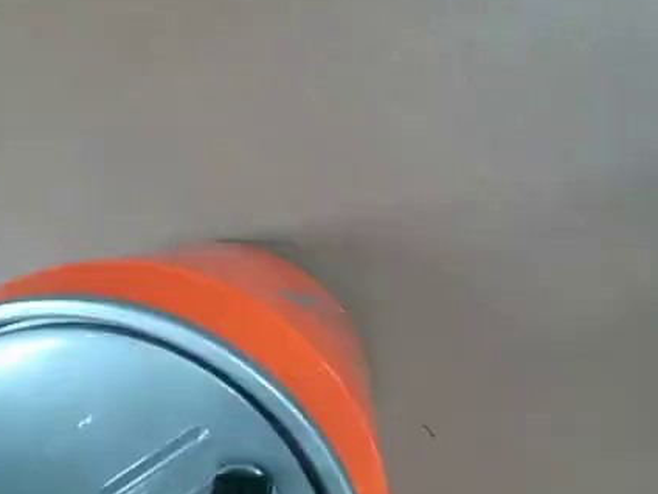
Of the spot at x=424, y=236 and the spot at x=148, y=452, the one in front from the camera's view is the spot at x=148, y=452.
From where the picture was taken, the grey lid at x=47, y=476 is about 146 mm away.
From the viewpoint of this photo, the spot at x=537, y=202 is 349 mm away.
